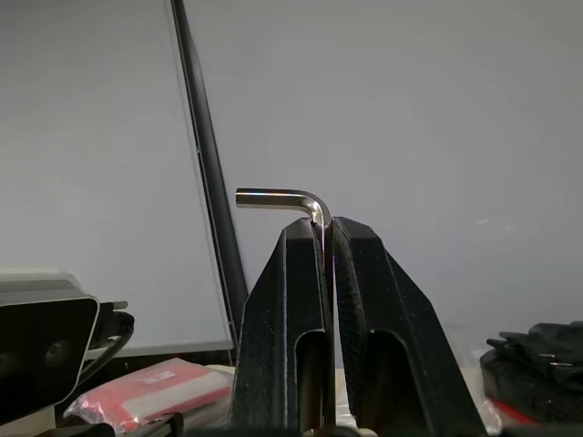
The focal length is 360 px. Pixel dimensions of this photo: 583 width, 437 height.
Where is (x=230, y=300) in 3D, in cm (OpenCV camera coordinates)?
(-13.8, 20.7, 89.7)

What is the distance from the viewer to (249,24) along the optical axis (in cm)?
84.2

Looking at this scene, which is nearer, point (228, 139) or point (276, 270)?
point (276, 270)

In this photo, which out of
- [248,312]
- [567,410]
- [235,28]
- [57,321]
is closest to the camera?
[248,312]

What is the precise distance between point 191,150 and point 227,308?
401 mm

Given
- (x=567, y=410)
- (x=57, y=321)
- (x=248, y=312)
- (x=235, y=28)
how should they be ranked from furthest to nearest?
(x=235, y=28) > (x=567, y=410) > (x=57, y=321) > (x=248, y=312)

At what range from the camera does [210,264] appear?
0.90 metres

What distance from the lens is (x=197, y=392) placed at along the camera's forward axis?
1.795 feet

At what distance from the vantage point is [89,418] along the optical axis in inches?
21.11

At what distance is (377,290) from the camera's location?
65 mm

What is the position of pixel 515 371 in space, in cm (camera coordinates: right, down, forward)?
(28.1, 18.9, 43.6)

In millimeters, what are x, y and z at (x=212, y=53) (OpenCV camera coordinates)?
(-179, -402, 873)

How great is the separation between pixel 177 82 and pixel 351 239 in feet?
3.05

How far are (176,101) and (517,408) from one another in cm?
89.2

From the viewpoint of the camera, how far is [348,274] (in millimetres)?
72

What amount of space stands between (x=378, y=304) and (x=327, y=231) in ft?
0.10

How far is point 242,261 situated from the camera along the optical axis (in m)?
0.90

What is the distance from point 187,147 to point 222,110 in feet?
0.42

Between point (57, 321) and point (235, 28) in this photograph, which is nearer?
point (57, 321)

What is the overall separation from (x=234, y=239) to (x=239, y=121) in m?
0.29

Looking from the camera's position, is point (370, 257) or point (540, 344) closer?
point (370, 257)

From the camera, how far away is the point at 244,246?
0.89m

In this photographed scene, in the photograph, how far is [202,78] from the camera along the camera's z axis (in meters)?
0.89
